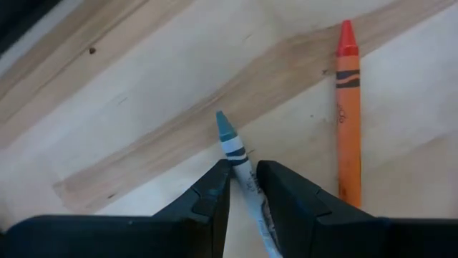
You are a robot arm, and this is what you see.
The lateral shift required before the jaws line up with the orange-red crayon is 3 cm right.
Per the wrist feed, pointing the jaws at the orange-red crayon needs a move up.
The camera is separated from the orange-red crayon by 8 cm.
